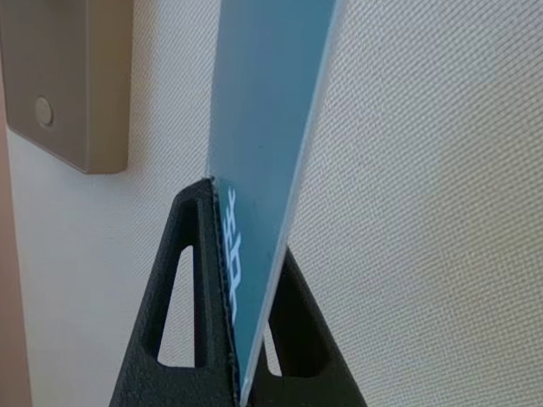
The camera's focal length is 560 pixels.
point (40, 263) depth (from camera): 34.4 cm.
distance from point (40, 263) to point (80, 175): 9.5 cm.
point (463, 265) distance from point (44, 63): 18.7 cm.
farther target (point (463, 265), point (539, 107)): Point (463, 265).
